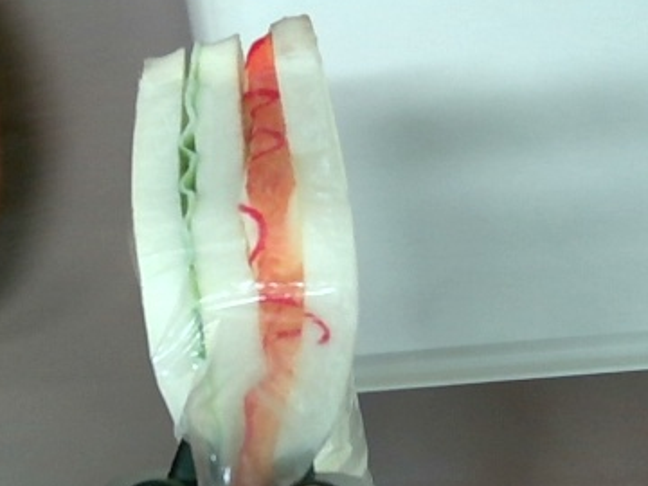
I want to know how far the sandwich at 247,263 is from the camera.
Roughly 0.135 m.
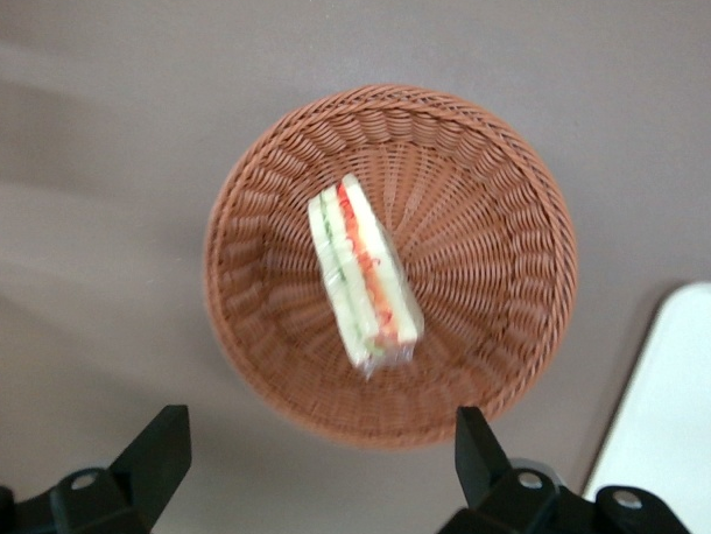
I want to know how far the sandwich at 363,275 is from the camera.
Roughly 0.309 m.
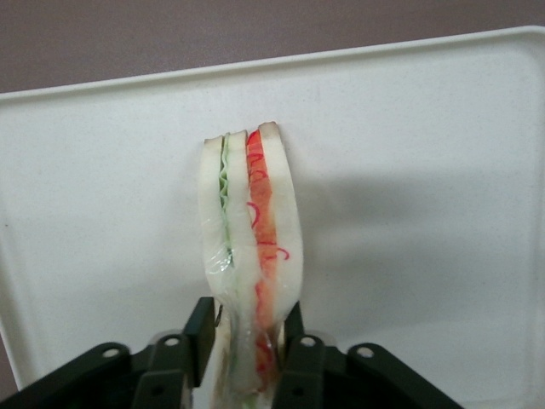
I want to know how far the small triangular sandwich wedge at 251,247 is from the camera.
Roughly 0.148 m.
